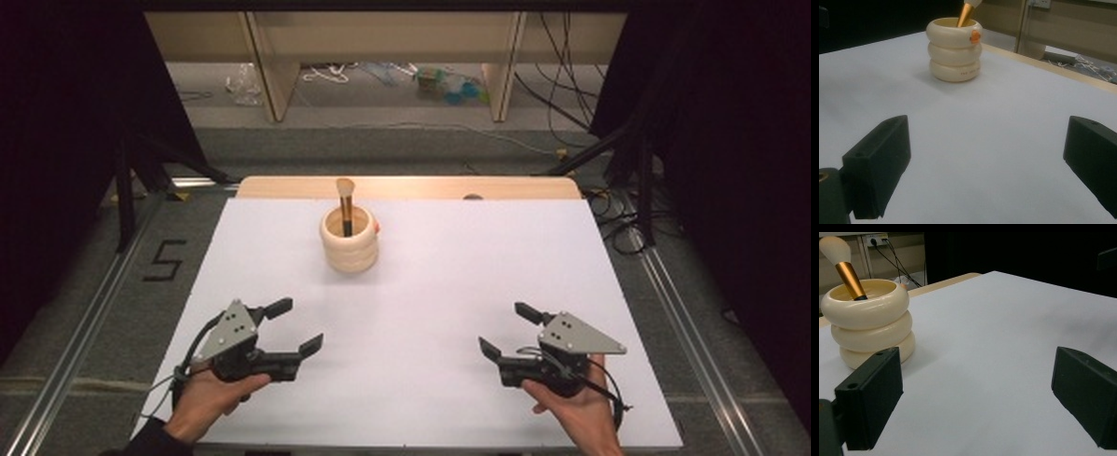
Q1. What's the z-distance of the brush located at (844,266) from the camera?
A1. 24.5 centimeters

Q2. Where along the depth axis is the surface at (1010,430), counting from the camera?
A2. 20.6 centimeters

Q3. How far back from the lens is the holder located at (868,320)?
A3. 22.1 centimeters

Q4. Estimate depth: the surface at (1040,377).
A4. 27.3 centimeters

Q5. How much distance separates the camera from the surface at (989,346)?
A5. 33.0 centimeters

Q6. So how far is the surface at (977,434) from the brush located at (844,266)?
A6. 25.2 centimeters

